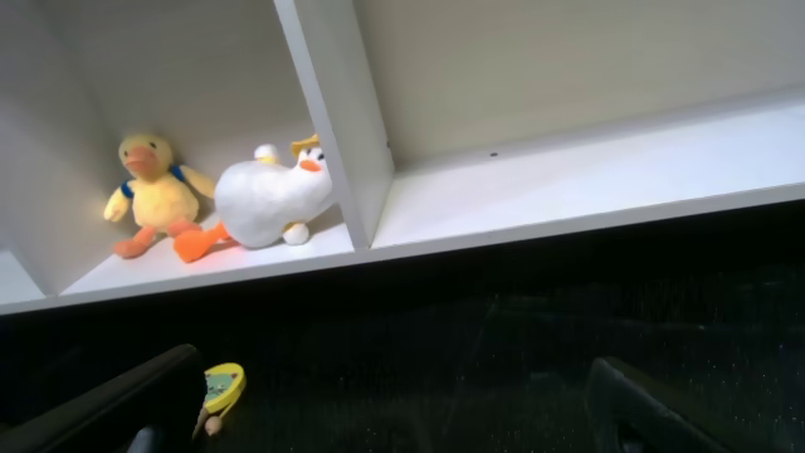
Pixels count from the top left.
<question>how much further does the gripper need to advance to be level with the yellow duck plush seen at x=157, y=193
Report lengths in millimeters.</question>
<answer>~326 millimeters.</answer>
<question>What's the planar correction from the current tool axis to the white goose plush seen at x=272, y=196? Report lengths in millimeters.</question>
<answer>Left 111 millimeters, down 63 millimeters.</answer>
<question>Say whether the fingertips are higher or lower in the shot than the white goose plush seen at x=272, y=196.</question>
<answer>Lower.</answer>
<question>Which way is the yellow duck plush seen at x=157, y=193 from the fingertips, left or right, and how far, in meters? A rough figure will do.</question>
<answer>Left 0.27 meters.</answer>
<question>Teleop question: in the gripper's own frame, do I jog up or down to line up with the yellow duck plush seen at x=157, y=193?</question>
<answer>Down.</answer>
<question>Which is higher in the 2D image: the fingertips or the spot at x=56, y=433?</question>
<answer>The fingertips.</answer>
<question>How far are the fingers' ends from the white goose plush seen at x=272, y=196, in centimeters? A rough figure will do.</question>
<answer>~27 centimeters.</answer>
